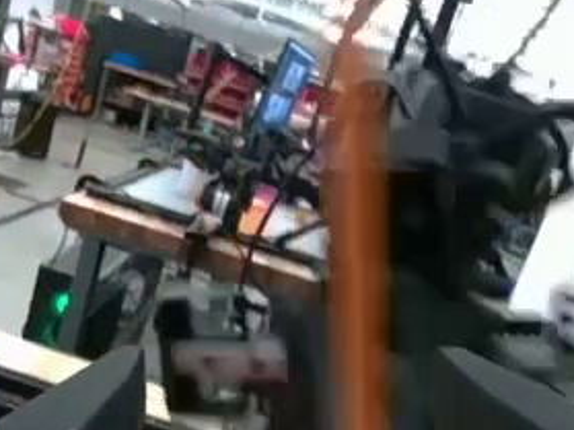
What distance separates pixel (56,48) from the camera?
Roughly 5.46 m.

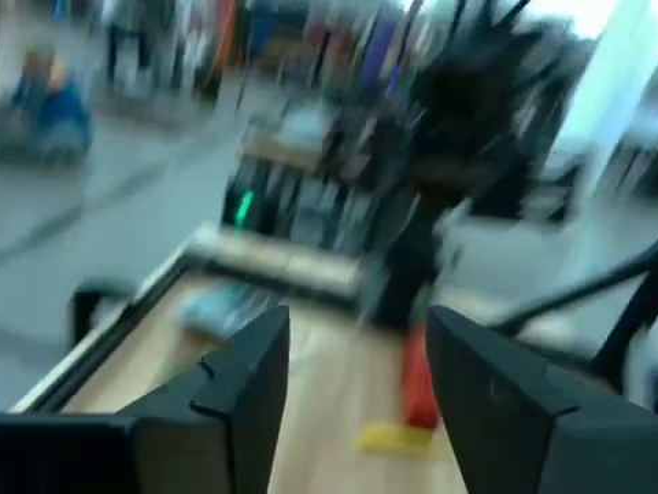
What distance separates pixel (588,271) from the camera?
Roughly 3.68 m.

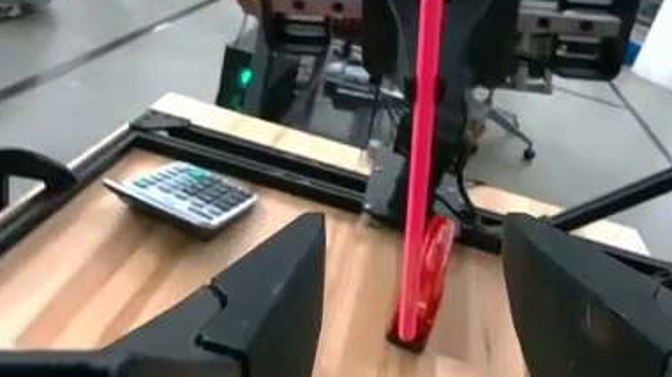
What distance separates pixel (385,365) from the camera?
Roughly 0.52 m.

